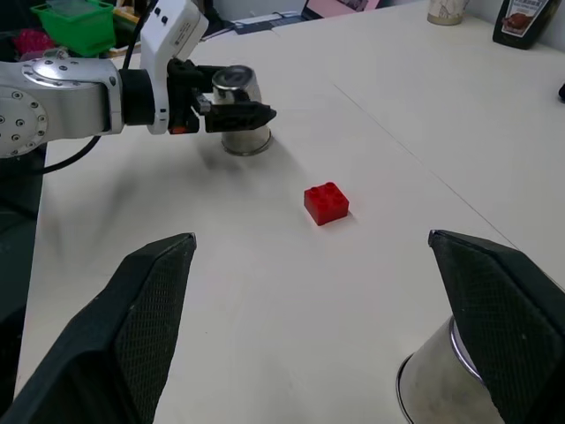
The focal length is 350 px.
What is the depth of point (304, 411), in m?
0.210
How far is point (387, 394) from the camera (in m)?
0.216
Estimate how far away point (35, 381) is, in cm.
5.4
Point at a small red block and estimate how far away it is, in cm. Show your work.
Pixel: (327, 203)
Edge pixels: (307, 209), (344, 196)
Apparent size = sqrt((344 - 307)^2 + (209 - 196)^2) = 39 px
Physical size ≈ 3.6 cm
Depth = focal length * physical size / apparent size = 350 * 3.6 / 39 = 32.3 cm
